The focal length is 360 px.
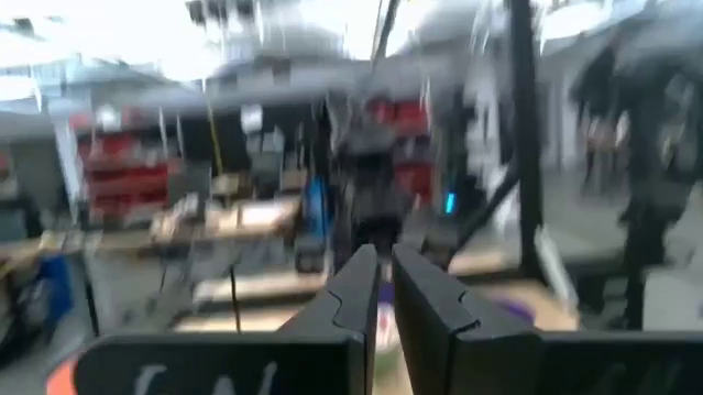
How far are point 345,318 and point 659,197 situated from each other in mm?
902

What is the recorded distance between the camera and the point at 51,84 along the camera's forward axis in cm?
362.6

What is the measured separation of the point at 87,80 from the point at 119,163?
2.950 feet

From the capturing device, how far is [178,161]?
387.8cm

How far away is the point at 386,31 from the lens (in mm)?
3874

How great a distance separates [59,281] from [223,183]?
1532 mm

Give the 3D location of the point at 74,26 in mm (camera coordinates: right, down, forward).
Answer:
(-2670, -1642, 3437)

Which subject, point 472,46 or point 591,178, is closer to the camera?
point 591,178

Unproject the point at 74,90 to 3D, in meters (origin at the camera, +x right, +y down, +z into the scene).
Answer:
(-2.869, -1.103, 3.682)

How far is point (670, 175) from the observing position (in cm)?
72.8

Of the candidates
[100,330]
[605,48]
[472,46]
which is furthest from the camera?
[472,46]

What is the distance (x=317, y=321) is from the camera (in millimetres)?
62

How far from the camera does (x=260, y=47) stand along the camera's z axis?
385.3 cm

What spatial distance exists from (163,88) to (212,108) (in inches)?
21.41

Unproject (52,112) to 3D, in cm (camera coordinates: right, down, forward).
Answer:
(-310.7, -87.9, 369.4)

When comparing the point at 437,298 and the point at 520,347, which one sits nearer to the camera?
the point at 520,347

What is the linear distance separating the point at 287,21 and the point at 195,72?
3.687 feet

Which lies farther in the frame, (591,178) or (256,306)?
(591,178)

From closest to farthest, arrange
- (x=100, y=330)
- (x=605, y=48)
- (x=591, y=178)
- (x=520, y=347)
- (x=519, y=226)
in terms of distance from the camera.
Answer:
(x=520, y=347)
(x=519, y=226)
(x=100, y=330)
(x=605, y=48)
(x=591, y=178)

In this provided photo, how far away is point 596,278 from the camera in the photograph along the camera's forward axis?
736 mm

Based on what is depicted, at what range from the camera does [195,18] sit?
365.6cm

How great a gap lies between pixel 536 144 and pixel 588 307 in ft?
1.021

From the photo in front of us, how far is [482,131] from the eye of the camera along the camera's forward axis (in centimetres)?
397.9
